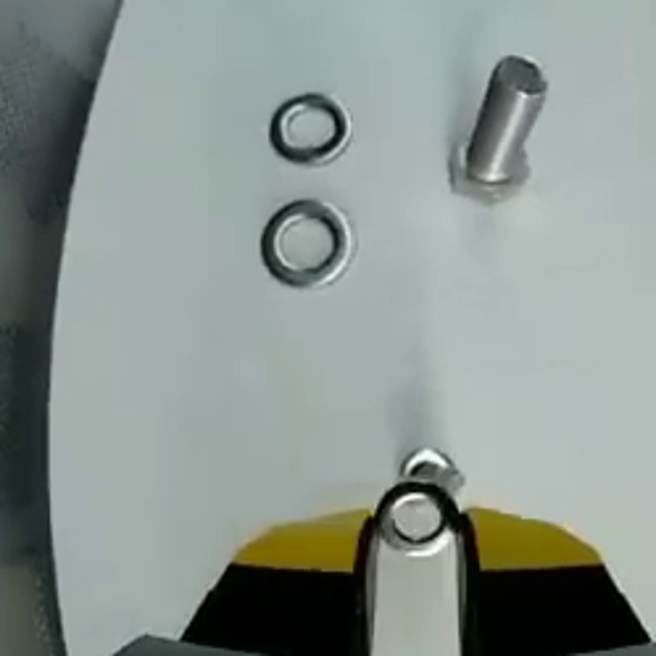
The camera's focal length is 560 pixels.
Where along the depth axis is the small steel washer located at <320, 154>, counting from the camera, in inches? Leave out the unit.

9

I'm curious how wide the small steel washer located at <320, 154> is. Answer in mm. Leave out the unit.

35

